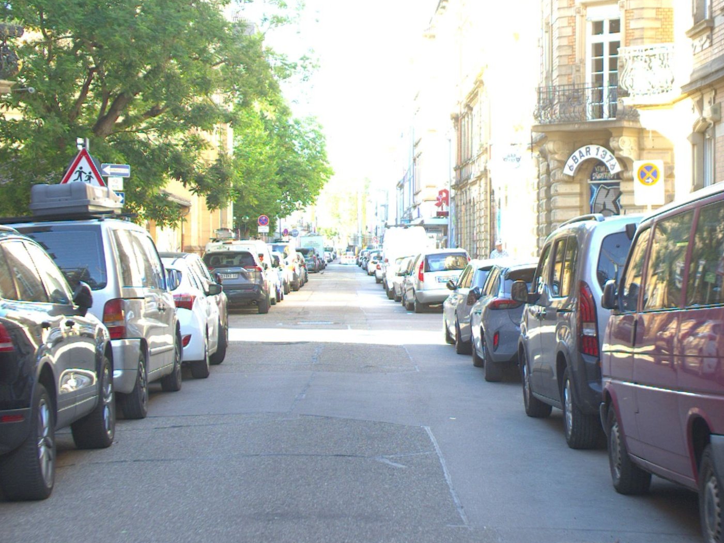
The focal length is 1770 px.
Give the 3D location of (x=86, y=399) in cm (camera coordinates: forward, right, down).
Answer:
(1220, -189, 87)

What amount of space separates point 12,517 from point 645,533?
3.65 m

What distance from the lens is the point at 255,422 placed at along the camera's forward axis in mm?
15492

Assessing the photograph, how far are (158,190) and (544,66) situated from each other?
15501mm

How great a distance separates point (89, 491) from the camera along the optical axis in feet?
37.3

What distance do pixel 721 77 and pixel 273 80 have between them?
22681 mm

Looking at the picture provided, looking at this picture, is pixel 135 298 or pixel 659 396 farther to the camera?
pixel 135 298

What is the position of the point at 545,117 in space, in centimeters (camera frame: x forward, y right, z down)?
(5520, 573, -477)

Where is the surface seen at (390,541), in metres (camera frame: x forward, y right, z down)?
(9.36, 0.15, 1.42)

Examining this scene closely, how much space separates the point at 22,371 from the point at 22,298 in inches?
30.9

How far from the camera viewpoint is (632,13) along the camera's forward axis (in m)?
44.3

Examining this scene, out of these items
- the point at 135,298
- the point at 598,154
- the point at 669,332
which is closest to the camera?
the point at 669,332

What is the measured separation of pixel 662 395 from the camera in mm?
9751

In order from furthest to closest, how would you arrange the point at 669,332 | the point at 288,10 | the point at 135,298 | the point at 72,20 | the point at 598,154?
the point at 288,10 > the point at 598,154 > the point at 72,20 > the point at 135,298 > the point at 669,332

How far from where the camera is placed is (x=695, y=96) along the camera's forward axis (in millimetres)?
29132

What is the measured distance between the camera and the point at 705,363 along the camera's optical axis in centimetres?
869

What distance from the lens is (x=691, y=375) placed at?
825cm

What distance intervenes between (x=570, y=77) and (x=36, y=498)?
36892 millimetres

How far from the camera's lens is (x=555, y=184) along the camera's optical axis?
51802 mm

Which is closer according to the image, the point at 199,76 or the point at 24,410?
the point at 24,410

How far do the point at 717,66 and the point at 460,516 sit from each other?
1876cm

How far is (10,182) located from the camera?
153ft

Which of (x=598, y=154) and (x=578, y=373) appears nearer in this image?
(x=578, y=373)
